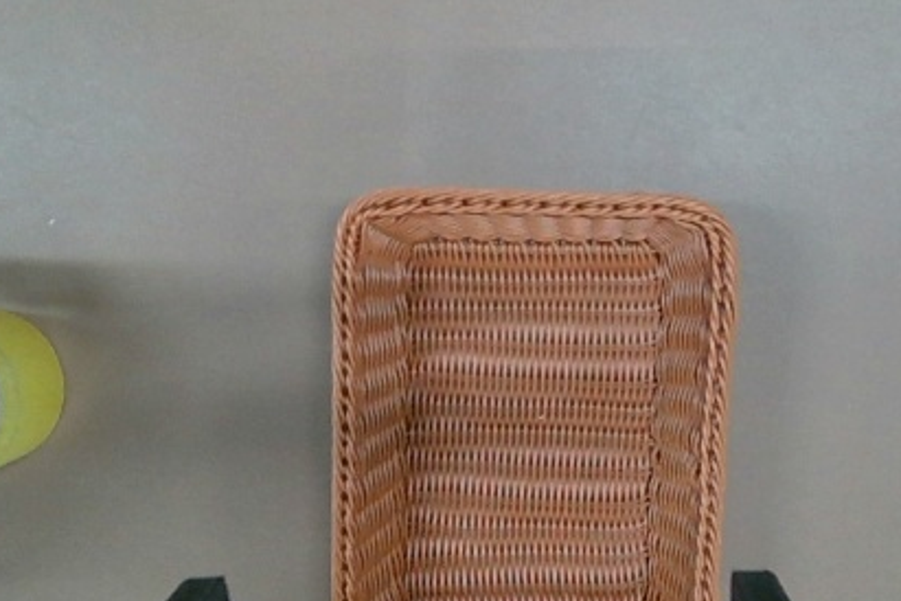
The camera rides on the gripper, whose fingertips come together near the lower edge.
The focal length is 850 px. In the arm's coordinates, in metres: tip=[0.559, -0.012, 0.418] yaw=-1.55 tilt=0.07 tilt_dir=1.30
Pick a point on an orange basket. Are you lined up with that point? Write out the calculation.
Orange basket: pixel (535, 341)
Going straight down, the gripper lands at: (558, 310)
Gap right in the image ≈ -0.015 m
Gap up in the image ≈ -0.021 m
Image right, in the arm's axes = (cos(yaw), sin(yaw)) = (cos(-1.55), sin(-1.55)) = (0.021, -1.000)
Image up, in the arm's axes = (-sin(yaw), cos(yaw)) = (1.000, 0.021)
Move = gap right × image right + gap up × image up = -0.015 × (0.021, -1.000) + (-0.021) × (1.000, 0.021) = (-0.021, 0.015) m
Goal = tip + move = (0.559, -0.012) + (-0.021, 0.015) = (0.538, 0.003) m
Distance to move = √((-0.021)² + 0.015²) = 0.026 m
Lined up (within 0.02 m)? 0.026 ≥ 0.02, so no
